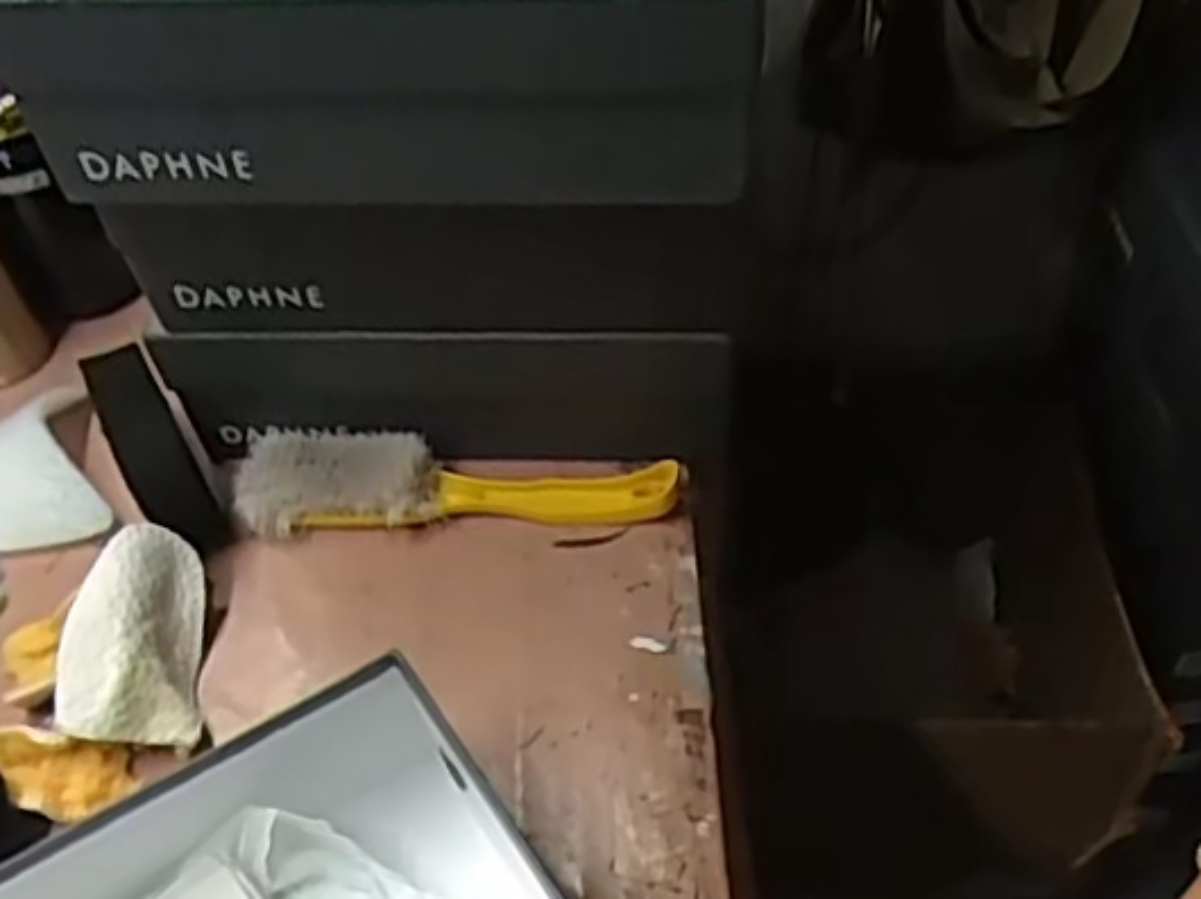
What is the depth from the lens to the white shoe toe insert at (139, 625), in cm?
61.2
